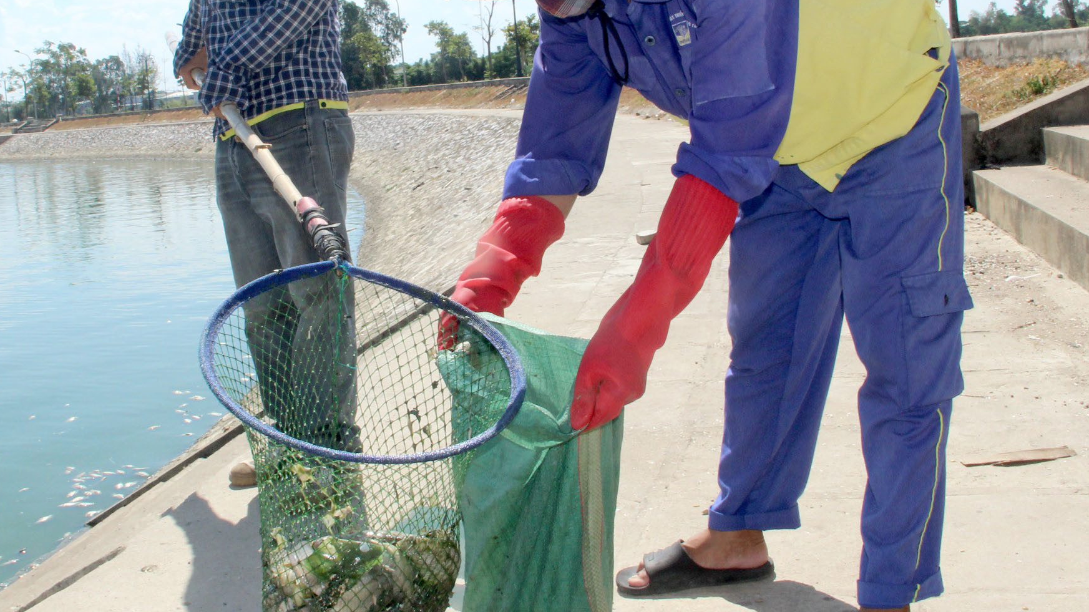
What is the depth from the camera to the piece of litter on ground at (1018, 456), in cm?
284.8
